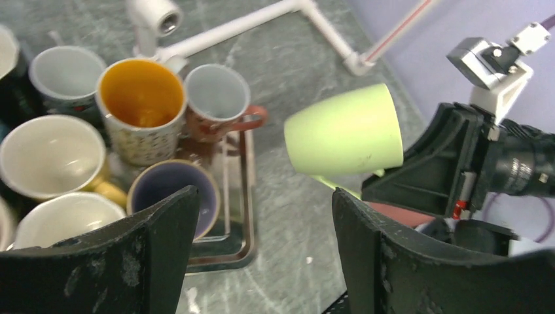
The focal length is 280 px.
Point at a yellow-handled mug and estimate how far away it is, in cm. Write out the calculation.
Position in the image: (343, 142)
Opposite edges: (288, 154), (398, 124)
Apparent size = √((398 - 288)² + (154 - 124)²) = 114 px
Actual size ≈ 10.2 cm
Distance from the camera = focal length × actual size / apparent size = 280 × 10.2 / 114 = 25.1 cm
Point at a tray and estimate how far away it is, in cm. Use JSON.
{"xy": [224, 251], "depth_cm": 39.0}
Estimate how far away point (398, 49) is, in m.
0.692
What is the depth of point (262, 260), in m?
0.408
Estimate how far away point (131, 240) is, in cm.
8.0
